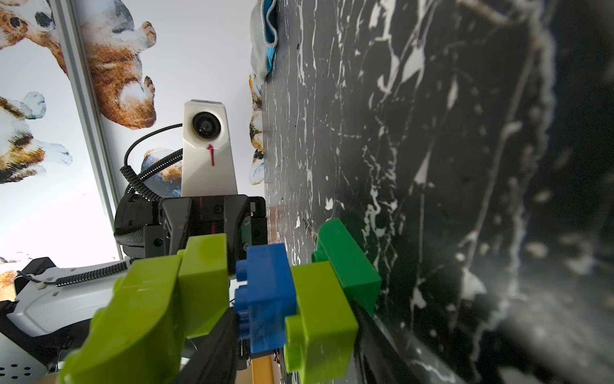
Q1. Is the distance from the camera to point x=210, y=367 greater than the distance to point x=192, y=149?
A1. No

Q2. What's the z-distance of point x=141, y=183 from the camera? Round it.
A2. Around 22 centimetres

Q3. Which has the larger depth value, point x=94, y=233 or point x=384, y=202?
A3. Point x=94, y=233

